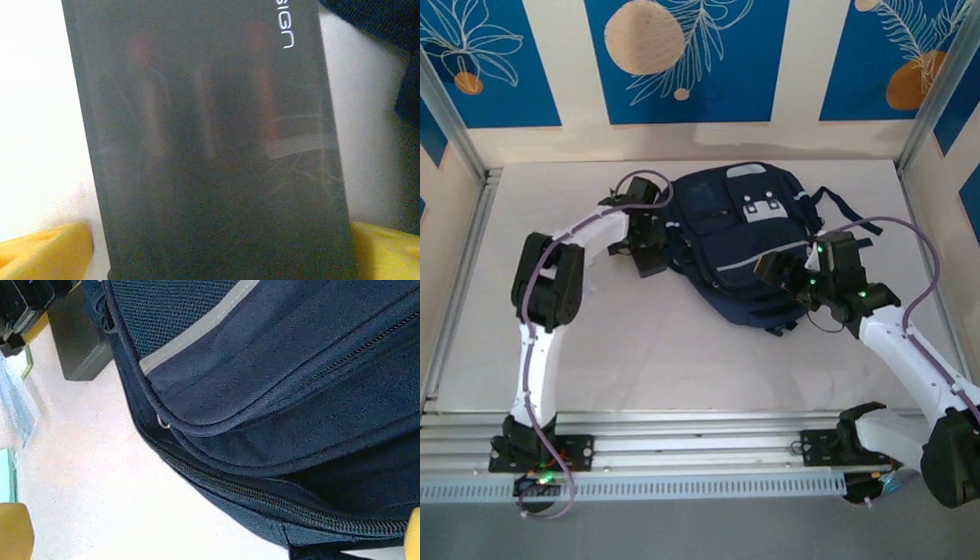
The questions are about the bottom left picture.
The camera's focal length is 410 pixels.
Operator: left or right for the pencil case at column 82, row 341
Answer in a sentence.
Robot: To center on the pencil case at column 82, row 341, the arm must translate left.
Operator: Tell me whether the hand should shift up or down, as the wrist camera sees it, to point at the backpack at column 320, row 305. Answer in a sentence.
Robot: Seen from the hand camera, aiming at the backpack at column 320, row 305 calls for a shift up.
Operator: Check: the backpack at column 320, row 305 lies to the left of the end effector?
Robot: nope
